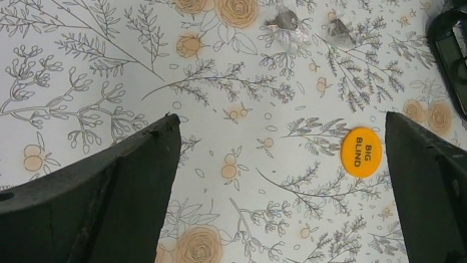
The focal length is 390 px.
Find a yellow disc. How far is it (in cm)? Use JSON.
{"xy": [361, 152], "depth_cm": 38.3}
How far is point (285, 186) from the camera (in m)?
0.346
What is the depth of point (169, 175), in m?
0.137
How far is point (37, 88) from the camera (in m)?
0.263
